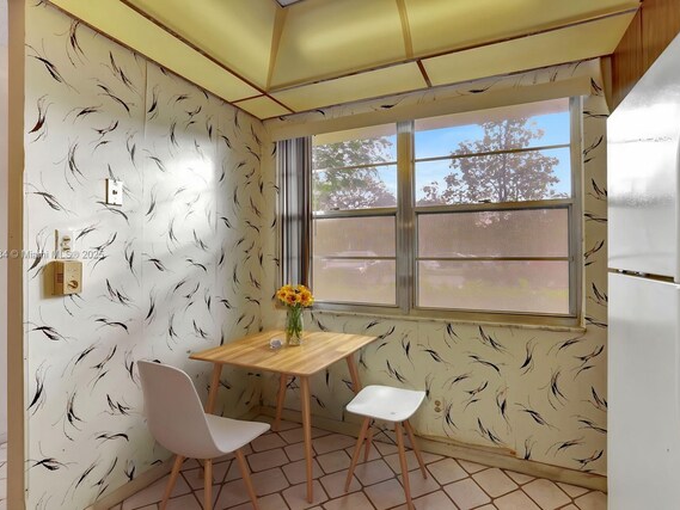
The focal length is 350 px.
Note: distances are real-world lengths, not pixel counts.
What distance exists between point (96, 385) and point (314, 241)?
1648 mm

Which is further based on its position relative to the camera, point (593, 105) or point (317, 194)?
point (317, 194)

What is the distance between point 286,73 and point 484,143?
1327 millimetres

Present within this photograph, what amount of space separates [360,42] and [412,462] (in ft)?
8.15

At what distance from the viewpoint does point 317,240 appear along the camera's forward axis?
9.16ft

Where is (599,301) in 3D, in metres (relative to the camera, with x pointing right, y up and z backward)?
(1.42, -0.26, -1.93)

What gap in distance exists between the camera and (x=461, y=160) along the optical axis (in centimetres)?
231

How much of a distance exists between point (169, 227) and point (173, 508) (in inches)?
58.8

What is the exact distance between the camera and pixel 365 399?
198 cm

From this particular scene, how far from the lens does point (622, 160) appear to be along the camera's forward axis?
1.11 metres

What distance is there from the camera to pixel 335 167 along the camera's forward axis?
107 inches

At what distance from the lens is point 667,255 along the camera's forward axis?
822 mm

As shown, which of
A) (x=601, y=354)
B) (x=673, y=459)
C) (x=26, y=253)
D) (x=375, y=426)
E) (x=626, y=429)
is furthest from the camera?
(x=375, y=426)

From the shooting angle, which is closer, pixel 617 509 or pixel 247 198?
pixel 617 509

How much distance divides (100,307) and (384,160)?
77.3 inches

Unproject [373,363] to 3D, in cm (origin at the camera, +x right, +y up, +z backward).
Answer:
(23, -76, -245)

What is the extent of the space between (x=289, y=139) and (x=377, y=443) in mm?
2314

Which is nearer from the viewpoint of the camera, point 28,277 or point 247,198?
point 28,277

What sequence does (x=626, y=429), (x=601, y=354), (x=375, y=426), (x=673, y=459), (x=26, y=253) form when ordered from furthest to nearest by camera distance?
1. (x=375, y=426)
2. (x=601, y=354)
3. (x=26, y=253)
4. (x=626, y=429)
5. (x=673, y=459)

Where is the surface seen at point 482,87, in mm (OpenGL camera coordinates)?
(887, 1045, -2194)

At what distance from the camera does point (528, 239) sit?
215 cm

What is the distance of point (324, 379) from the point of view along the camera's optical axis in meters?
2.61

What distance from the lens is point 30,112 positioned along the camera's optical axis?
1.47 metres
